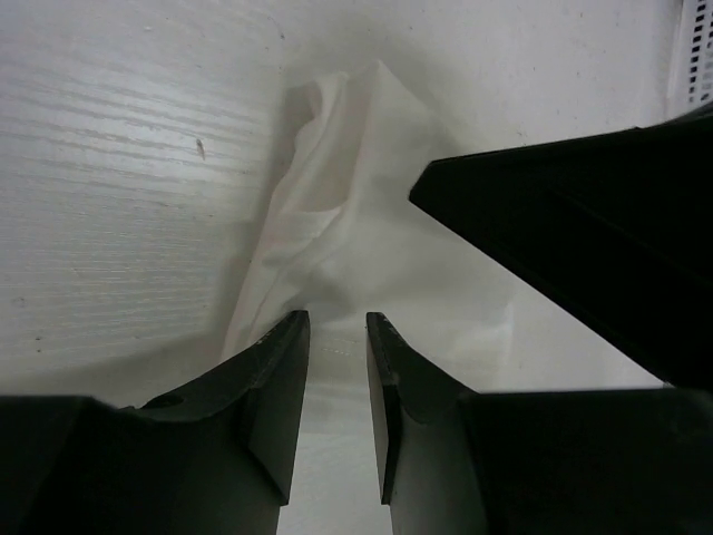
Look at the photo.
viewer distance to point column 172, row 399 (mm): 76
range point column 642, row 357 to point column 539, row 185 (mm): 52
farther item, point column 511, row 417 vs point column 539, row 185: point column 539, row 185
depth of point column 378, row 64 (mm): 176
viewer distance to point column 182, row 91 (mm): 128
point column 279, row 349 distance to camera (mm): 107
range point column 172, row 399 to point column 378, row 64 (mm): 153
